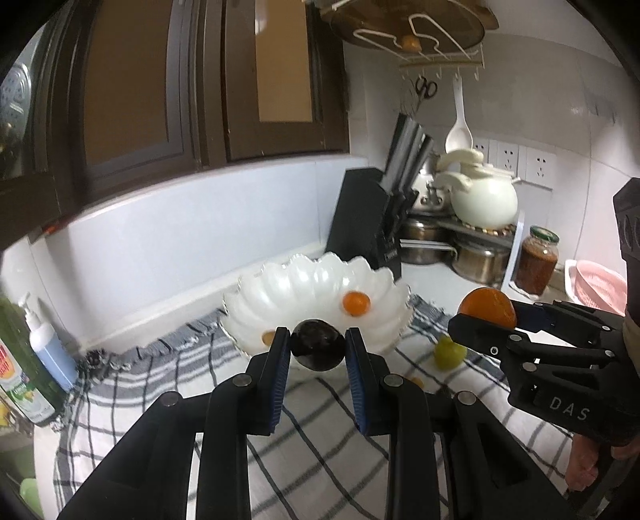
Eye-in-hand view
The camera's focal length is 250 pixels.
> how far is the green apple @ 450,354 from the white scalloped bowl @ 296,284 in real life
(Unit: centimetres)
As the crow flies, the white scalloped bowl @ 296,284 to the green apple @ 450,354 is 29.8 centimeters.
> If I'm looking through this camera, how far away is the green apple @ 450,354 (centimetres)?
Seen from the camera, the green apple @ 450,354 lies at a depth of 27.7 centimeters.
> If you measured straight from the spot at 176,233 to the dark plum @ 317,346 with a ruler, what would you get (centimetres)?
The 3D distance between the spot at 176,233 and the dark plum @ 317,346 comes to 36.1 centimeters.
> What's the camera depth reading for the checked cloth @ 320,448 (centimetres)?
The depth at the checked cloth @ 320,448 is 21.6 centimeters.
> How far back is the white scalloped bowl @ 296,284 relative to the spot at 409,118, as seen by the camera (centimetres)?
The depth gap between the spot at 409,118 and the farther white scalloped bowl @ 296,284 is 17.6 centimeters.
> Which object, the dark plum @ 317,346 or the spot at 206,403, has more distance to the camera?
Between the dark plum @ 317,346 and the spot at 206,403, the more distant from the lens is the dark plum @ 317,346.
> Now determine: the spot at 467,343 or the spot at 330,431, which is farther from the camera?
Measured from the camera, the farther of the spot at 467,343 and the spot at 330,431 is the spot at 330,431.
